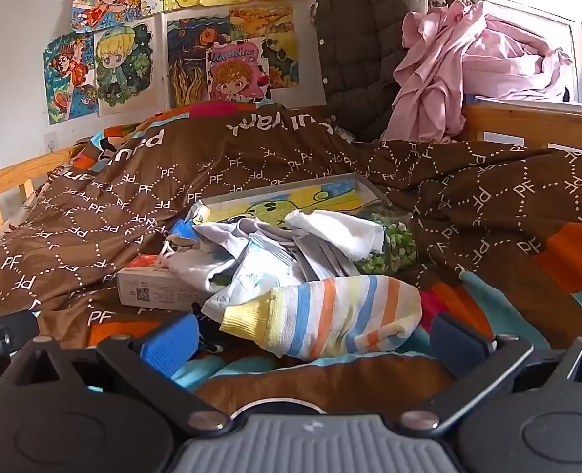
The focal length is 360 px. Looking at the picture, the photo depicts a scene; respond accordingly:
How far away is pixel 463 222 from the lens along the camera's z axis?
483 mm

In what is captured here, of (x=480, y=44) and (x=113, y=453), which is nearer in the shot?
(x=113, y=453)

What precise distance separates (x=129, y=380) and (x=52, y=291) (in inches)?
17.34

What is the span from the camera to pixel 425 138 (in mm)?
715

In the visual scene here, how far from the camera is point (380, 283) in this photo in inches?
14.14

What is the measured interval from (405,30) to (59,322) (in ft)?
3.119

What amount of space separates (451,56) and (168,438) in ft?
2.848

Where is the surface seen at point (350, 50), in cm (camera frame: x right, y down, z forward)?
(18.1, -58.4, 102.0)

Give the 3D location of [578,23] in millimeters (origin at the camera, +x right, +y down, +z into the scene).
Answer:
(1793, -1350, 1430)

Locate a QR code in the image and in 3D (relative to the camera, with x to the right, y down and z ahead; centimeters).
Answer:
(142, 293), at (-18.8, 7.2, 42.7)

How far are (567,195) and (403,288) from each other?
24.3 centimetres

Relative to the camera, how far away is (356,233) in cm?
41.7

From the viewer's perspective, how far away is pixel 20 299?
36.5 centimetres

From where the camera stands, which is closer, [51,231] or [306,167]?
[51,231]

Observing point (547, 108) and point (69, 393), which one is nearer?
point (69, 393)

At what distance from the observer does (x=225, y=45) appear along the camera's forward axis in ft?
4.238

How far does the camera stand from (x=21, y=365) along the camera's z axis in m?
0.065

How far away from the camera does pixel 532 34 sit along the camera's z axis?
0.682 m
